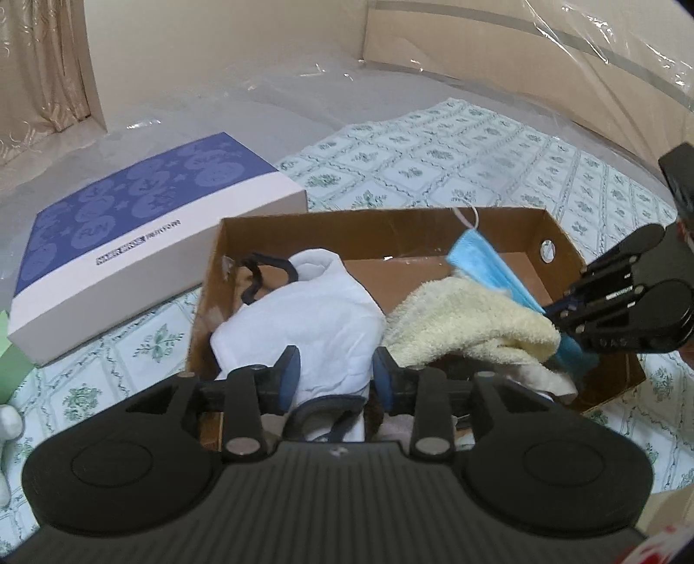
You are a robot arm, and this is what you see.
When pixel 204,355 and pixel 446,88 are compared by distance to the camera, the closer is pixel 204,355.
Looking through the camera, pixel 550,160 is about 566 mm away.
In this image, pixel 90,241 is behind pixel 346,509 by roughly 229 mm.
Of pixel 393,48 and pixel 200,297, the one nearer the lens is pixel 200,297.
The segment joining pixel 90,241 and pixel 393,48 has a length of 1465 mm.
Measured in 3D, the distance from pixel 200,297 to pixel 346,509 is 197 mm.
